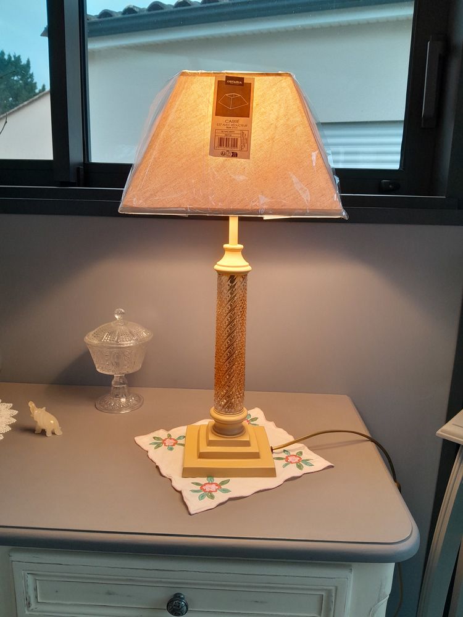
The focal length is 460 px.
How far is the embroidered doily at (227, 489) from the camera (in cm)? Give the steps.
Opposite edges: (135, 437), (332, 466)
True size ~ 34.0 cm
Size in pixels = sqrt((332 - 135)**2 + (466 - 437)**2) = 199 px
Depth = focal length * true size / size in pixels = 460 * 34.0 / 199 = 78.6 cm
